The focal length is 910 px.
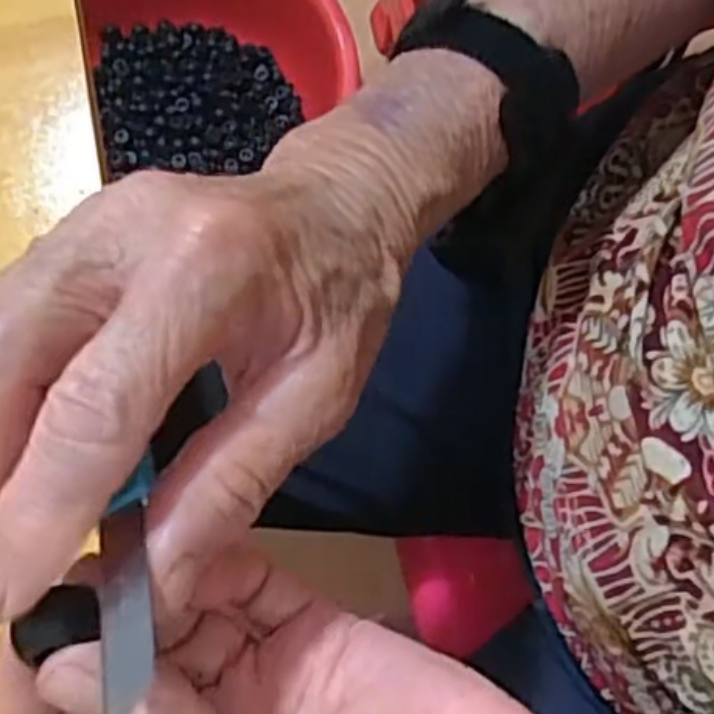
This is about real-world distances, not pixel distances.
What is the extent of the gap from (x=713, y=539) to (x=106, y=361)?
20.3 centimetres

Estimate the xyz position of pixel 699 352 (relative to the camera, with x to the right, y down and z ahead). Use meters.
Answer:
(0.113, -0.002, 0.306)

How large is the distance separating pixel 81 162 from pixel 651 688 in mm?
288

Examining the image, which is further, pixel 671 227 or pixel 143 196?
pixel 671 227

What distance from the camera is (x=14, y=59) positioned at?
1.215ft

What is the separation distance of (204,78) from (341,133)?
677 mm

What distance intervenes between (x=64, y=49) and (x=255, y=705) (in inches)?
10.67

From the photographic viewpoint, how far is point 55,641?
0.198m

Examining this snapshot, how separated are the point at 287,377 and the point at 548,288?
0.648 feet

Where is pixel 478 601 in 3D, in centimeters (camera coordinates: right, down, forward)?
(6.4, 12.7, 50.2)

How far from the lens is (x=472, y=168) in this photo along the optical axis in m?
0.276

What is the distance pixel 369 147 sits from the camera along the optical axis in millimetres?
259

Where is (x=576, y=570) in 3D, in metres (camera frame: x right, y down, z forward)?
(0.081, 0.078, 0.353)

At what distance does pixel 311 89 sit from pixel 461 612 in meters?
0.602

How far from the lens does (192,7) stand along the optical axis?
0.890 meters

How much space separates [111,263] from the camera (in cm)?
19.5

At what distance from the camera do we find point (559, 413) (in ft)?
1.168

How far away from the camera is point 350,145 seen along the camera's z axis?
0.261m

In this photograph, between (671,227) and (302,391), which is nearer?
(302,391)

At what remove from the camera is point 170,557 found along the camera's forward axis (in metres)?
0.195
